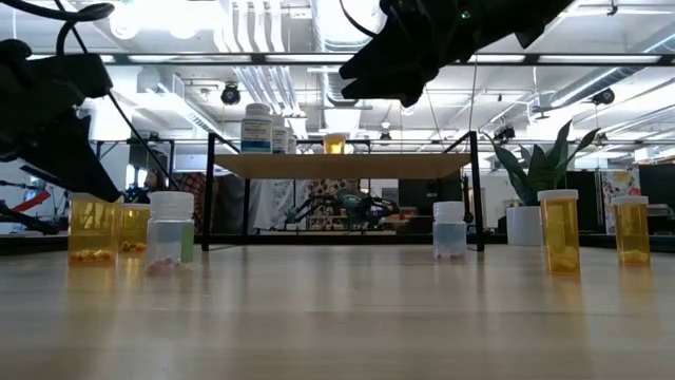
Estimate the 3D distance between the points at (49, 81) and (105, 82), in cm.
8.7
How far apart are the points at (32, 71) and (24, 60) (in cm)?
1.1
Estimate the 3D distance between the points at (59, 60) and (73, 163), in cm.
9.4
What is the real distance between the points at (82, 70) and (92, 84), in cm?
1.6
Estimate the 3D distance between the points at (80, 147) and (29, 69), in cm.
7.4
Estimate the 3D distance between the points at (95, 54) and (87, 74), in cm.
2.2
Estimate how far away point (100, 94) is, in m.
0.363
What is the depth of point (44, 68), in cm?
29.8
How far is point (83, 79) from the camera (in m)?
0.317
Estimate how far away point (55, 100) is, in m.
0.248
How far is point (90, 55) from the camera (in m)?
0.321
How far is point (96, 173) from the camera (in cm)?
31.0
